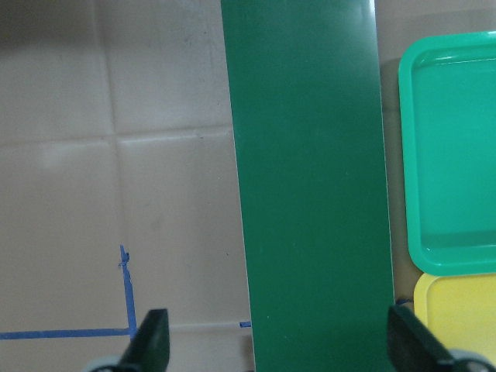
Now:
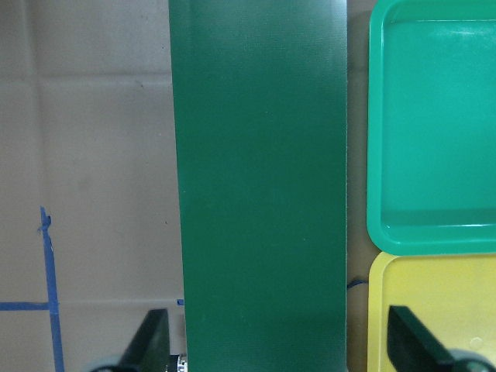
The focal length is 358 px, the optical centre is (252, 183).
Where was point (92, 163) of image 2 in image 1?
[162, 205]
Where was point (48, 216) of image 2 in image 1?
[127, 253]
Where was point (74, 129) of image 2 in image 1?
[146, 178]
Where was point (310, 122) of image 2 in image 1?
[353, 164]
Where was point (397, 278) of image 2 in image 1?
[441, 296]
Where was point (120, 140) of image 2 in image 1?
[185, 185]
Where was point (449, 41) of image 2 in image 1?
[473, 79]
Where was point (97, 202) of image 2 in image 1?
[167, 239]
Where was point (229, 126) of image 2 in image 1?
[283, 172]
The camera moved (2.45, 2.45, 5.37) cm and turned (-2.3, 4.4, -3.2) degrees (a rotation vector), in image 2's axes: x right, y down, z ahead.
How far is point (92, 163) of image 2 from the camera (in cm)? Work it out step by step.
Same point in image 1: (162, 205)
Lens distortion: small
Corrected for the turn = (162, 205) rotated by (2.3, -4.4, 3.2) degrees = (132, 185)
Parallax in x = 132 - 92 = 40 px
Pixels from centre = 132 - 252 = -120 px
Depth = (focal length × move right - pixels from centre × move ahead) / parallax = (358 × 2.45 - (-120) × 5.37) / 40 = (877.1 - (-644.4)) / 40 = 1521.5 / 40 = 38.0 cm
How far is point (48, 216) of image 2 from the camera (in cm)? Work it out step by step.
Same point in image 1: (127, 253)
Lens distortion: small
Corrected for the turn = (127, 253) rotated by (2.3, -4.4, 3.2) degrees = (93, 232)
Parallax in x = 93 - 48 = 45 px
Pixels from centre = 93 - 252 = -159 px
Depth = (focal length × move right - pixels from centre × move ahead) / parallax = (358 × 2.45 - (-159) × 5.37) / 45 = (877.1 - (-853.83)) / 45 = 1730.93 / 45 = 38.5 cm
